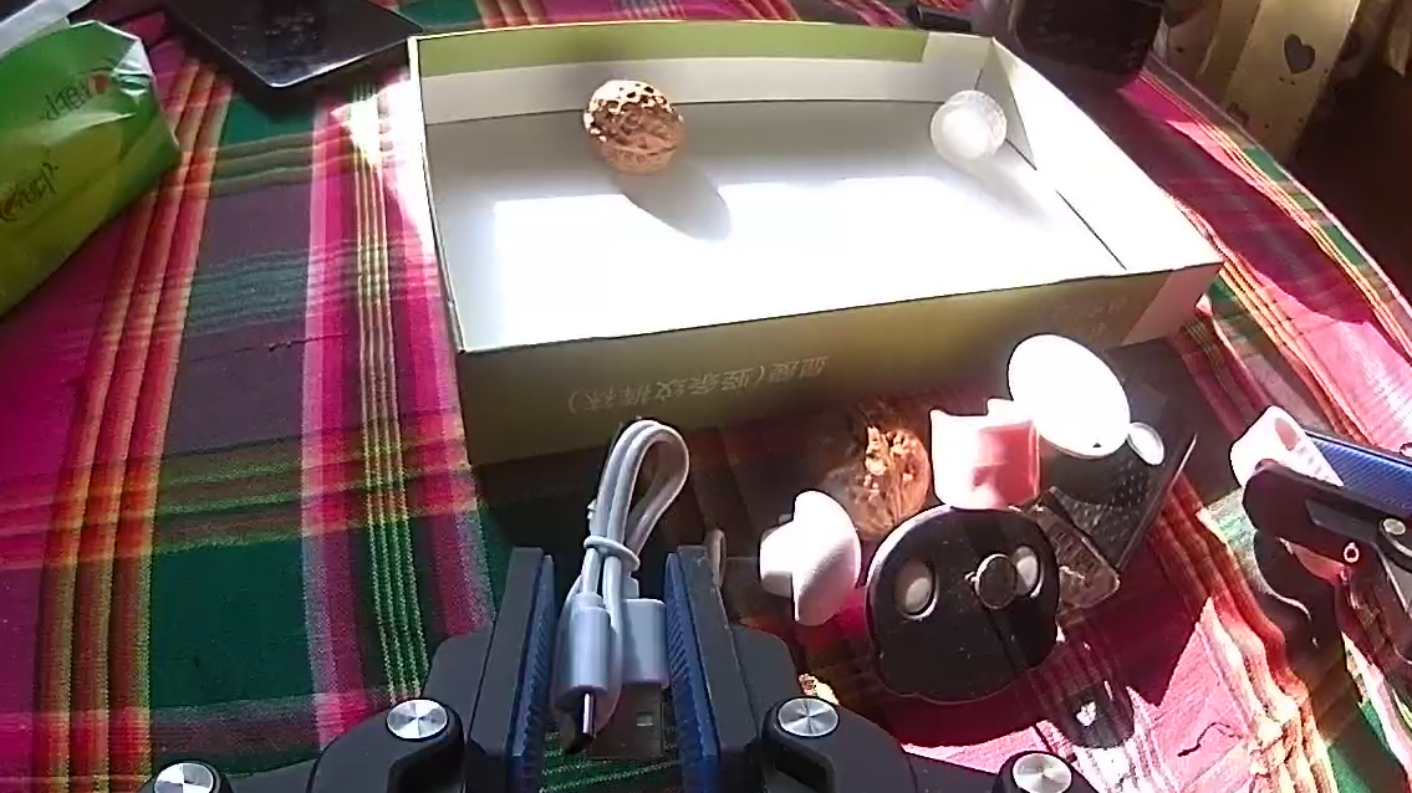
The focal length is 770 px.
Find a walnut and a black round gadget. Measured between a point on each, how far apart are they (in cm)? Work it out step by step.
Walnut: pixel (633, 124), depth ≈ 22.5 cm
Black round gadget: pixel (963, 613), depth ≈ 13.4 cm
Difference in the image plane ≈ 13.8 cm
Depth difference = 22.5 - 13.4 = 9.1 cm
Total distance = √(difference in the image plane² + depth difference²) = √(13.8² + 9.1²) = 16.5 cm
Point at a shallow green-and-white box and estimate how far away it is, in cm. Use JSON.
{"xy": [808, 358], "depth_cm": 16.4}
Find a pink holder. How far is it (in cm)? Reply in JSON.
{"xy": [988, 458], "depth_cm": 13.2}
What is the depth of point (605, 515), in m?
0.128
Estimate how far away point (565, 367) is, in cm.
14.8
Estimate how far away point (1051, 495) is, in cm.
14.8
